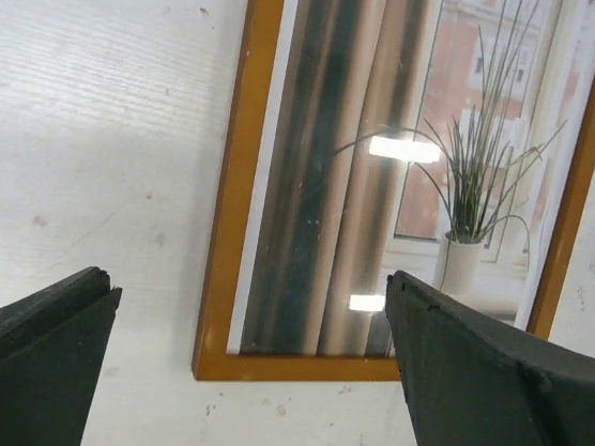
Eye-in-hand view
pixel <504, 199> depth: 42 centimetres
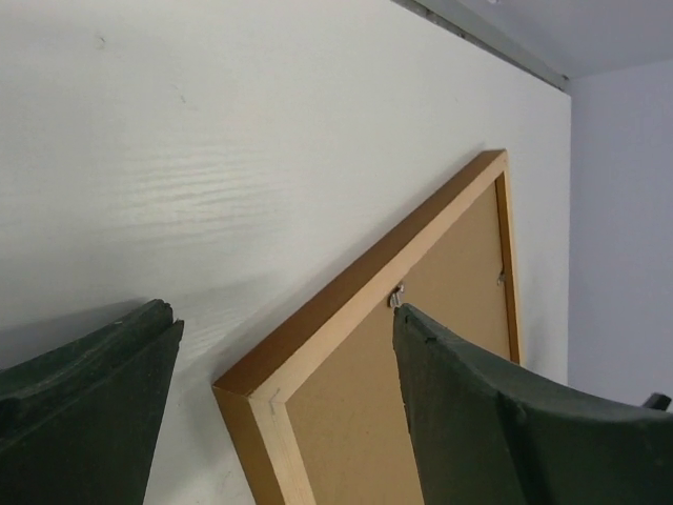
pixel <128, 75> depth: 14 centimetres
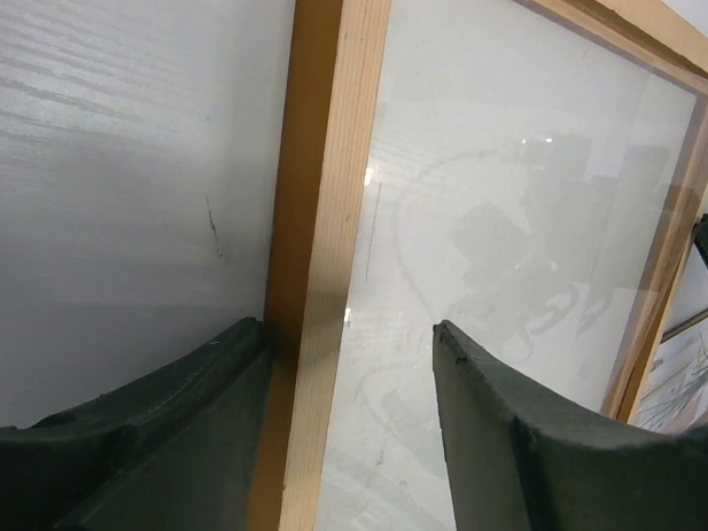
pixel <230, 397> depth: 11 centimetres
